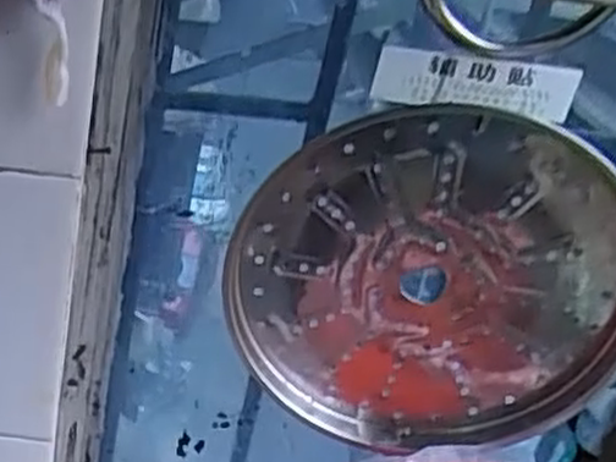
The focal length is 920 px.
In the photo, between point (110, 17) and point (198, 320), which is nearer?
point (110, 17)

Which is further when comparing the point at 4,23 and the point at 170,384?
the point at 170,384

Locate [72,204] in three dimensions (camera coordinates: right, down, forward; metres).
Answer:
(-0.107, -0.013, 0.410)

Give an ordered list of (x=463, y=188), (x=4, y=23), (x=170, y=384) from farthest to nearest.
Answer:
(x=170, y=384)
(x=463, y=188)
(x=4, y=23)

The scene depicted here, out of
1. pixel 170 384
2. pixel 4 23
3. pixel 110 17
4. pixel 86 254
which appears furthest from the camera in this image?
pixel 170 384

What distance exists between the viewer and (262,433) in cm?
64.3

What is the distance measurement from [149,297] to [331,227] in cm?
12.2

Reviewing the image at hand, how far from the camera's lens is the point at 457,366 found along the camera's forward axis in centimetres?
61.4

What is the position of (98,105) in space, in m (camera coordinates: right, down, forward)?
(-0.105, -0.063, 0.454)

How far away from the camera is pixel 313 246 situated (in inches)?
22.47

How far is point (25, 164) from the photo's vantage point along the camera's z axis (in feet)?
1.28

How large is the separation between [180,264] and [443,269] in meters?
0.16

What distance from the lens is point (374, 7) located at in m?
0.54

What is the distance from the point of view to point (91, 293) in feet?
1.59

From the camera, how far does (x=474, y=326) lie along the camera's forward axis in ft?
1.97

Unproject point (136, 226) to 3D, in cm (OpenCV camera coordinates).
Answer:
(-10.5, -0.3, 55.3)

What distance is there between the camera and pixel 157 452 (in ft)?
2.09

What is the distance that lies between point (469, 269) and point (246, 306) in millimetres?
135

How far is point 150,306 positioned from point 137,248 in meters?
0.04

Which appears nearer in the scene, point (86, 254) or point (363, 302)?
point (86, 254)

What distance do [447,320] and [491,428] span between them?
7.8 centimetres

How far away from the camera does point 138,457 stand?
0.64 metres

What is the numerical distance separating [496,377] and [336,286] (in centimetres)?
13.3
